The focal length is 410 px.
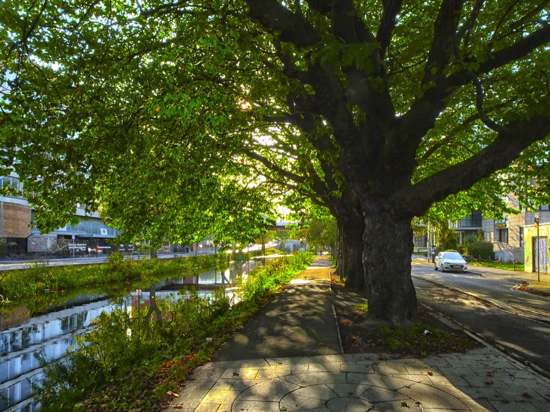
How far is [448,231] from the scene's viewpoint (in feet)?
156

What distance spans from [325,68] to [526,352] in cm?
619

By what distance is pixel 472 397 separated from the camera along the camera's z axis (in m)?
4.58

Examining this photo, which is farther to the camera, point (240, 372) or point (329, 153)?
point (329, 153)

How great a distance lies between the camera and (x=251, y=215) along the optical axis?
15144mm

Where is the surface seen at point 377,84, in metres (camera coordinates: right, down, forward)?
(1.64, -1.95, 6.49)

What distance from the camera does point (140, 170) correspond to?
32.1ft

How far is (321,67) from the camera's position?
271 inches

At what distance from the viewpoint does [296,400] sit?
14.7ft

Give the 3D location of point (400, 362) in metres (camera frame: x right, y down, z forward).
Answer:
(1.83, 2.30, 5.92)

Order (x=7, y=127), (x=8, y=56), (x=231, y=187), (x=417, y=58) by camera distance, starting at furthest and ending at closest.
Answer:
(x=231, y=187) → (x=417, y=58) → (x=8, y=56) → (x=7, y=127)

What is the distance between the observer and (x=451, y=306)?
1279 cm

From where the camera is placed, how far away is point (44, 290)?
19520mm

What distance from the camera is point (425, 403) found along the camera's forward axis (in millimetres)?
4382

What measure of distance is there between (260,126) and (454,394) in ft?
28.8

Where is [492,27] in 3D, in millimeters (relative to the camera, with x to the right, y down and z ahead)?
(4916, -4036, 9140)

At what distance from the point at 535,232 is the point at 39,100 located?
31179mm

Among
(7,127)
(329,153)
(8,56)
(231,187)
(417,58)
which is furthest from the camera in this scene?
(231,187)

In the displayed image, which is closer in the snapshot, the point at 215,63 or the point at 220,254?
the point at 215,63

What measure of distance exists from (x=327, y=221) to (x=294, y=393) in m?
31.0

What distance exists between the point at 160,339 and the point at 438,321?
617 cm

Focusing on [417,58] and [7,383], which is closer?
[7,383]

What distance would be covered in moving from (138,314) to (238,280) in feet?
30.2
